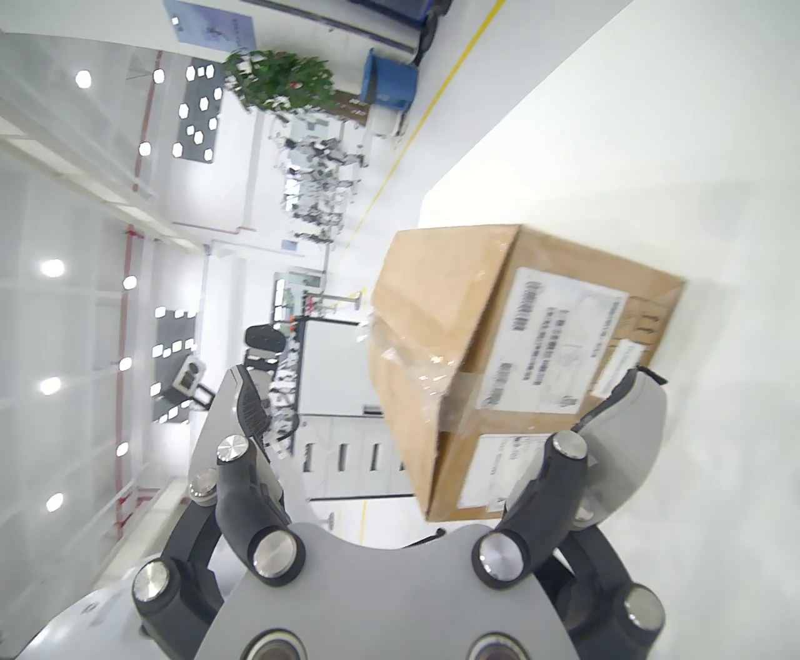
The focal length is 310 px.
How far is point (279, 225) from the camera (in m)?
5.687
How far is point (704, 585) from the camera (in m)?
0.211
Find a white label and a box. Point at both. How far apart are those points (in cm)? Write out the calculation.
White label: at (557, 324), depth ~ 21.7 cm
Box: at (501, 333), depth ~ 20.7 cm
Offset across the image ~ 4.3 cm
Depth offset = 21.7 - 20.7 = 1.0 cm
Straight-line distance = sqrt(offset across the image**2 + depth offset**2) = sqrt(4.3**2 + 1.0**2) = 4.4 cm
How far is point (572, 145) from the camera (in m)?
0.364
